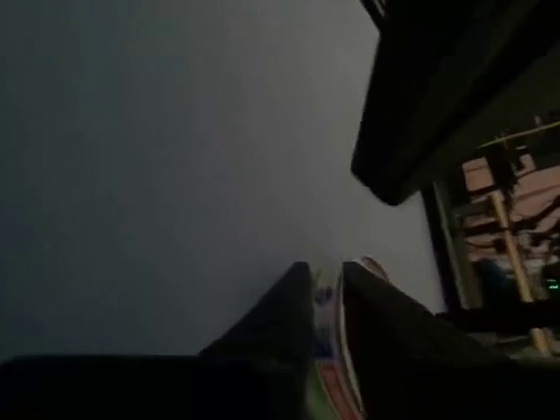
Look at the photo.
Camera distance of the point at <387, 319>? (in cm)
7.0 centimeters or so.
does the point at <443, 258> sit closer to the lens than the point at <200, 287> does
No
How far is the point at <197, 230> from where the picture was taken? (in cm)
It's about 15.6 centimeters away.
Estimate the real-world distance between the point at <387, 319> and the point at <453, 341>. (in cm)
Somewhere around 1.2 centimeters.
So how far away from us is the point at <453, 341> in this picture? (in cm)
6.1 centimeters, roughly.
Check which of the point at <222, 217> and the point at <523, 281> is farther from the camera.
The point at <523, 281>, by depth.
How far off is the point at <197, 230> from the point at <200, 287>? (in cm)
That's roughly 2.3 centimeters.
